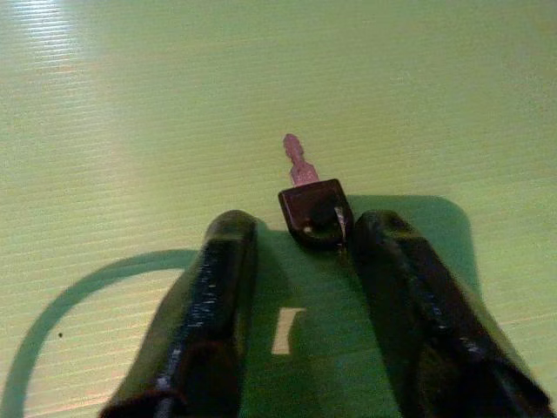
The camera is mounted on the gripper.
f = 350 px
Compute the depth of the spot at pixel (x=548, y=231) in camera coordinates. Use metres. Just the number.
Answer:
0.113
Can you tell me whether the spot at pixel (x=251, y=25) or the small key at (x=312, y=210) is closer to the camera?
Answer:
small key at (x=312, y=210)
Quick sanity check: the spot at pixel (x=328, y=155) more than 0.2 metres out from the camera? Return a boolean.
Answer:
false
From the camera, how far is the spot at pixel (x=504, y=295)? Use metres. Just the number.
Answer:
0.105
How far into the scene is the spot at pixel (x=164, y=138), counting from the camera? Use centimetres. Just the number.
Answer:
12.5
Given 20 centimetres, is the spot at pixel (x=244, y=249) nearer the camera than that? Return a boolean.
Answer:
true
